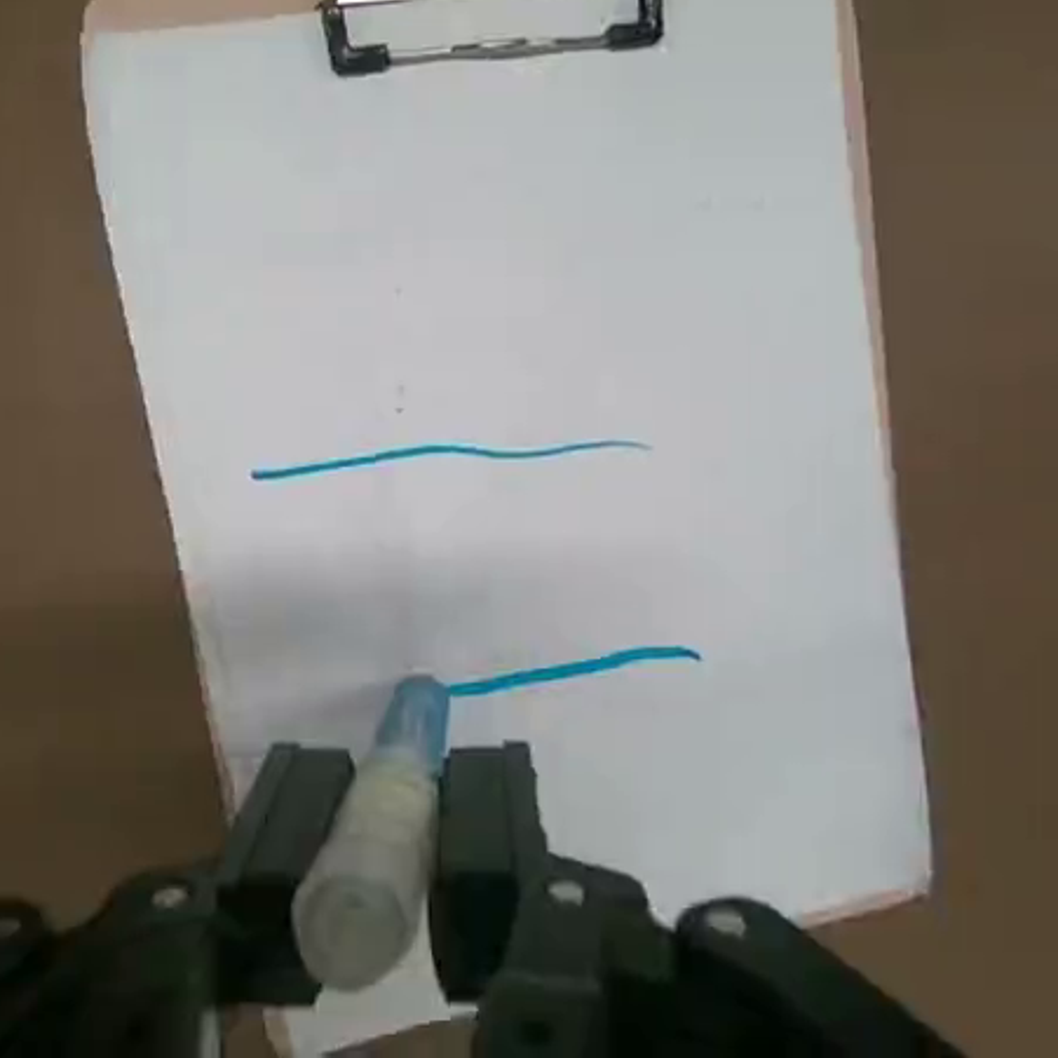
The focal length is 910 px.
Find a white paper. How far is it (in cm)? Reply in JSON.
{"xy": [496, 285], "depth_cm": 26.0}
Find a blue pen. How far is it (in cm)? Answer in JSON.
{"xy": [374, 845], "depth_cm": 11.2}
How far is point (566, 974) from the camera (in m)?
0.088
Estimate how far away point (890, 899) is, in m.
0.305
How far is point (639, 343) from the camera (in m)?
0.269
